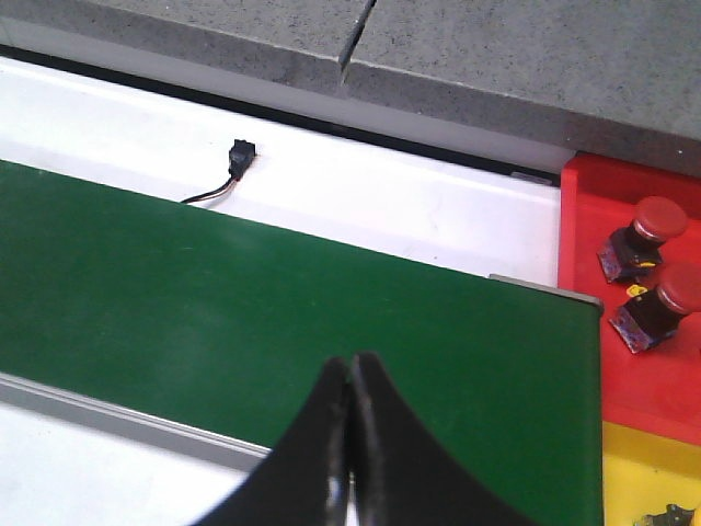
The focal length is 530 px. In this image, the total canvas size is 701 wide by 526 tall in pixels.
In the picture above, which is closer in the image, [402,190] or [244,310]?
[244,310]

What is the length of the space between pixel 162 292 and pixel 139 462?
11.1 cm

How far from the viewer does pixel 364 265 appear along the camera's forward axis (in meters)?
0.364

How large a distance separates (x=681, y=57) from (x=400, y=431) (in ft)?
1.749

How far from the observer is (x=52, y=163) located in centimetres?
49.5

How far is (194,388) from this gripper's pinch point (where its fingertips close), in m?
0.220

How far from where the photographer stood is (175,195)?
48.1cm

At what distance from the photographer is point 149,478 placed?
342 mm

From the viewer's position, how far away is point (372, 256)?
0.369m

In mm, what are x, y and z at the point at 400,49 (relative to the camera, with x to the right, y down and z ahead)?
(40, -175, 469)

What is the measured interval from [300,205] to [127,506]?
264 millimetres

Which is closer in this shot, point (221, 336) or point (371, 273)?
point (221, 336)

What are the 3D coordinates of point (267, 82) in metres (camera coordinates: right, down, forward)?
(-0.082, -0.160, 0.511)

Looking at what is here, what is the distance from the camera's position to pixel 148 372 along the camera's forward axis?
315 mm

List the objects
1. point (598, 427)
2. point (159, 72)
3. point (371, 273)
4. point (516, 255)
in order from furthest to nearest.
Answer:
point (159, 72) → point (516, 255) → point (371, 273) → point (598, 427)

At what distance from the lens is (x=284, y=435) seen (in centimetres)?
8.2

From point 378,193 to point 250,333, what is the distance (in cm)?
21.2

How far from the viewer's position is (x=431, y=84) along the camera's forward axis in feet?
1.488

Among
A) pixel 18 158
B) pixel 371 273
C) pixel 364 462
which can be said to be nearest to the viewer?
pixel 364 462

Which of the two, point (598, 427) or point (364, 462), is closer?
point (364, 462)

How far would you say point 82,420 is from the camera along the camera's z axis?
0.350m

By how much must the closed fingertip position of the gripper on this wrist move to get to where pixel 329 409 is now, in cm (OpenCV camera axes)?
(-0.5, -0.6, -2.8)

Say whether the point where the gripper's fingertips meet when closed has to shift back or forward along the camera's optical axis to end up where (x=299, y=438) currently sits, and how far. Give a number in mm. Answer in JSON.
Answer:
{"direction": "back", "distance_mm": 37}

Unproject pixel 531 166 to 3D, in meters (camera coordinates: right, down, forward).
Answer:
(0.167, -0.081, 0.508)

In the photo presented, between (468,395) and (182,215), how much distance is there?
227 mm

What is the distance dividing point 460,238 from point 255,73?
24.0cm

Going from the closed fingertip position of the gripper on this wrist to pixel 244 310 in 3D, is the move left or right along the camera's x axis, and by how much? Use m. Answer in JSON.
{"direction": "left", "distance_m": 0.070}
